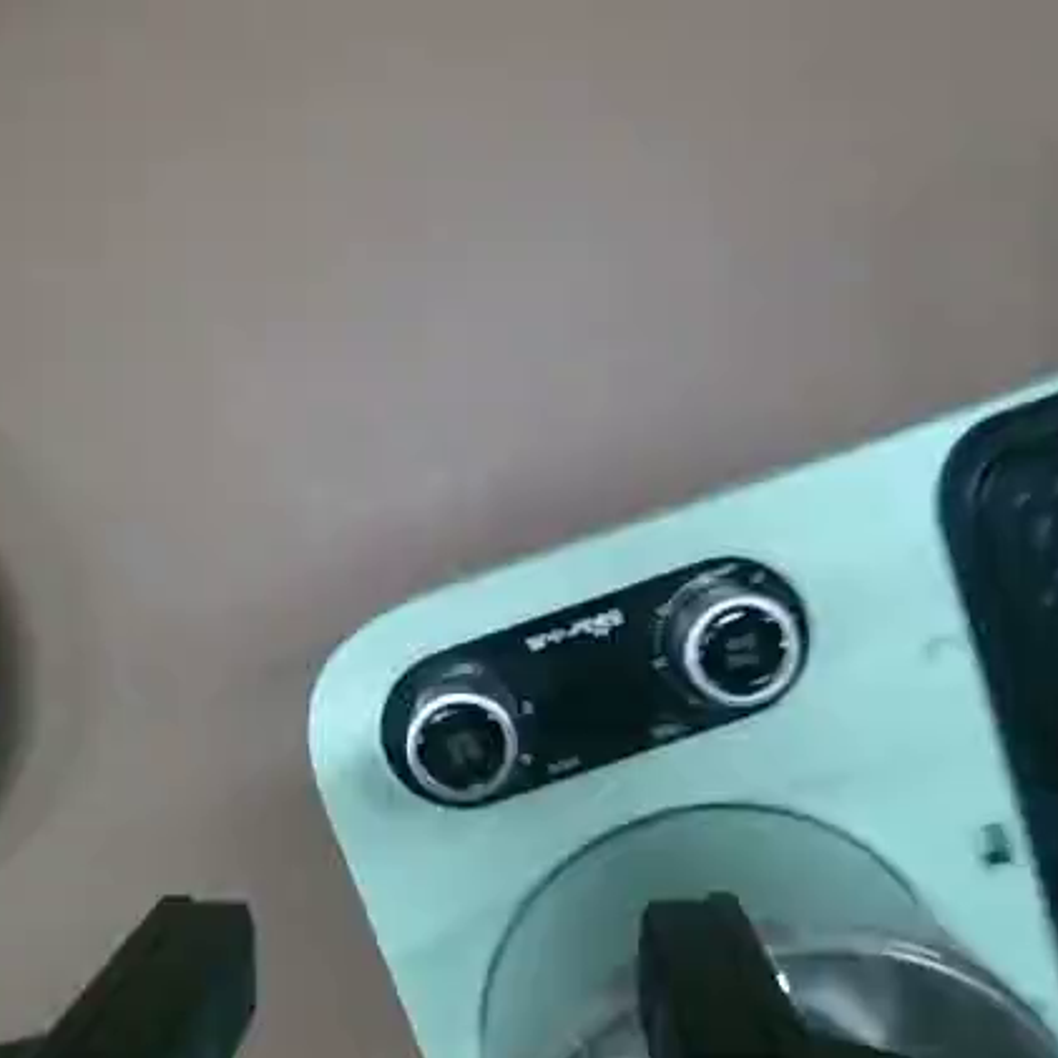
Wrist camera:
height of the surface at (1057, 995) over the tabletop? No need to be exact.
Its height is 5 centimeters.

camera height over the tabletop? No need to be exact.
The camera is at 35 centimeters.

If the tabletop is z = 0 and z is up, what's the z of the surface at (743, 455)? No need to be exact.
Its height is 0 centimeters.

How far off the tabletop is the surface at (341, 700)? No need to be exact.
It's 5 centimeters up.

